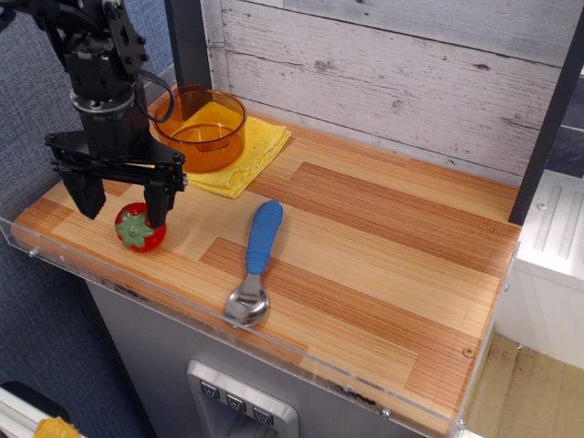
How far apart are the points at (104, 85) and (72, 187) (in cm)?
10.0
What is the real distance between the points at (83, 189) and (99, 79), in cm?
10.3
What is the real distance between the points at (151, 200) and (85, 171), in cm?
5.5
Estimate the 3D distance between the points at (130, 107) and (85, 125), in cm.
3.2
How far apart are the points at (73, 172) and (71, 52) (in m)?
0.099
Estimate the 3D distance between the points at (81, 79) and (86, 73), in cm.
0.6
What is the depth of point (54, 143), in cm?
39.6
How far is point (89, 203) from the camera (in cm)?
43.0
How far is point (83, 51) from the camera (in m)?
0.336
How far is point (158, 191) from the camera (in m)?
0.399
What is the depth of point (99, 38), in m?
0.347
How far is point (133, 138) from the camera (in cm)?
39.3
